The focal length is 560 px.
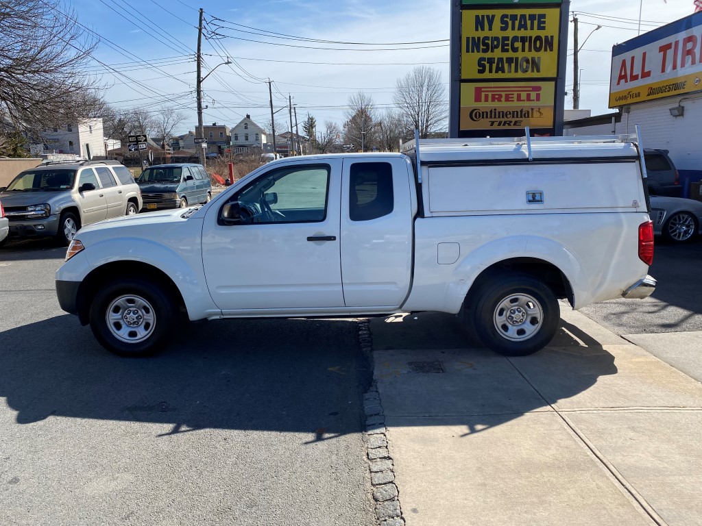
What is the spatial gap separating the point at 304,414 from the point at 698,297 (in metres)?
6.11

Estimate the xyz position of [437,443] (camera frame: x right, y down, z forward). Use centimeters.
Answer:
(60, 126, 387)

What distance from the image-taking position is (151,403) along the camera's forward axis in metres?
4.60

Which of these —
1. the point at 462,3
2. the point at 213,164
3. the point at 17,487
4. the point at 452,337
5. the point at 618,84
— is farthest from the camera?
the point at 213,164

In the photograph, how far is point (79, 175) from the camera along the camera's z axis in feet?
43.7

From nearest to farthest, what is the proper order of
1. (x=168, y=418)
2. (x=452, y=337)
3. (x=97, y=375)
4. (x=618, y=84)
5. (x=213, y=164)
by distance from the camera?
(x=168, y=418), (x=97, y=375), (x=452, y=337), (x=618, y=84), (x=213, y=164)

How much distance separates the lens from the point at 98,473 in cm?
358

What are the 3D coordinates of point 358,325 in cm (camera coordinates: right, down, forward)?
(9, 75, 664)

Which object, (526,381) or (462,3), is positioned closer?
(526,381)

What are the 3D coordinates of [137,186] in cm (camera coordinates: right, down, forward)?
(-607, -217, 1581)

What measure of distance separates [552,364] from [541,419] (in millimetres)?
1245

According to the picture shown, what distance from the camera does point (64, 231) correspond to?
12547mm

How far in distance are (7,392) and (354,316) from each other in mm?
3166

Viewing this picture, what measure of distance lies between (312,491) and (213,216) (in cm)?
290

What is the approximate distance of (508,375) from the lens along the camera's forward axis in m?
5.03

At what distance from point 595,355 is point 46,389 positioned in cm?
517

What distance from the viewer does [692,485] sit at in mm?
3301

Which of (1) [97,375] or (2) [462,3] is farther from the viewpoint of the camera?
(2) [462,3]

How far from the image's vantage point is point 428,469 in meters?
3.56

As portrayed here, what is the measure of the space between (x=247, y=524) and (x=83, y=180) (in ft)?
40.7

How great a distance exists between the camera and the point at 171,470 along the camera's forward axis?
11.8 feet

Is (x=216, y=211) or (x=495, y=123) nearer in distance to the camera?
(x=216, y=211)

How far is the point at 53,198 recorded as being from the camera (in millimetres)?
12336
